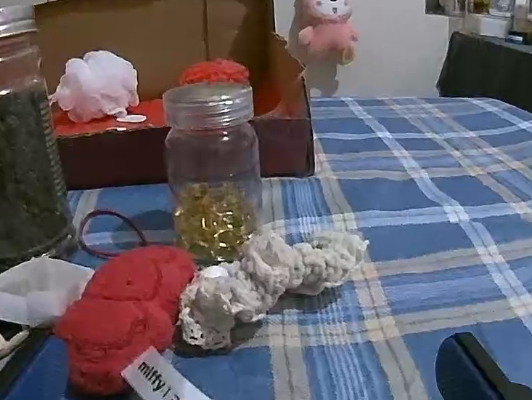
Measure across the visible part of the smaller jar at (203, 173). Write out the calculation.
Real size ≈ 4.2 cm
Endpoints: (167, 175), (260, 170)
Size in the image = √((260 − 167)² + (175 − 170)²) = 93 px
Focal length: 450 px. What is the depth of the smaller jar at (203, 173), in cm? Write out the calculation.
Depth = focal length × real size ÷ size in the image = 450 × 4.2 ÷ 93 = 20.3 cm
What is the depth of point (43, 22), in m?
0.469
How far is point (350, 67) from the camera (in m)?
1.330
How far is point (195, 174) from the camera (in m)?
0.195
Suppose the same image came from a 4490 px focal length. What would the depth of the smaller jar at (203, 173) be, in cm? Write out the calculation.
Depth = focal length × real size ÷ size in the image = 4490 × 4.2 ÷ 93 = 202.8 cm
